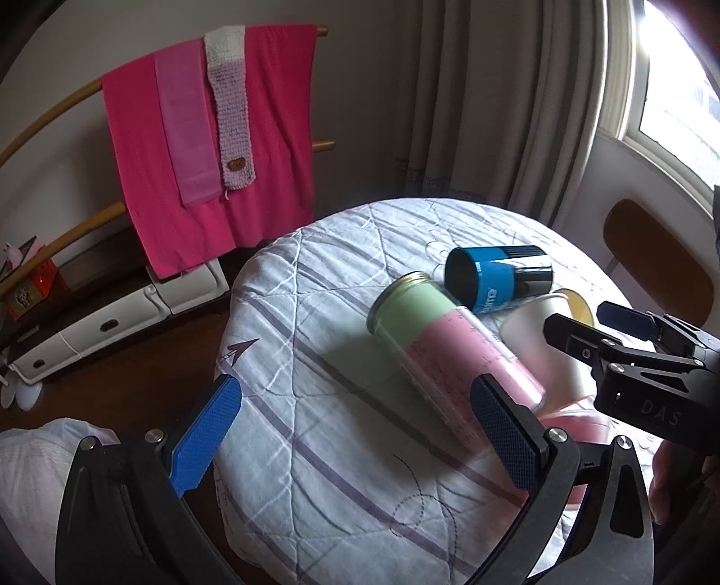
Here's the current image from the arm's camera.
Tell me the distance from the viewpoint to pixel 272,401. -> approx. 19.3 cm
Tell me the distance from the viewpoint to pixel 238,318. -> approx. 24.9 cm
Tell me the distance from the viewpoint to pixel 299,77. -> approx. 68.6 cm
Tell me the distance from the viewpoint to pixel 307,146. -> approx. 85.8 cm
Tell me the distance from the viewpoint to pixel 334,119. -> approx. 107.5 cm
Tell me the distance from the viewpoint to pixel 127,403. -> approx. 79.5 cm
